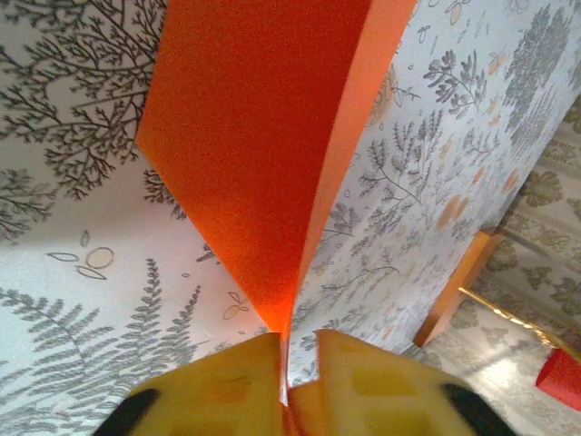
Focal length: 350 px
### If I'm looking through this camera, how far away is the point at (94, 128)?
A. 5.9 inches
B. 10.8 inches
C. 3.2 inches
C

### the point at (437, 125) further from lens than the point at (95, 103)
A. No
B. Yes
B

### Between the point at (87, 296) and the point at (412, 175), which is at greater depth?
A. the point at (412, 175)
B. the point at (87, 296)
A

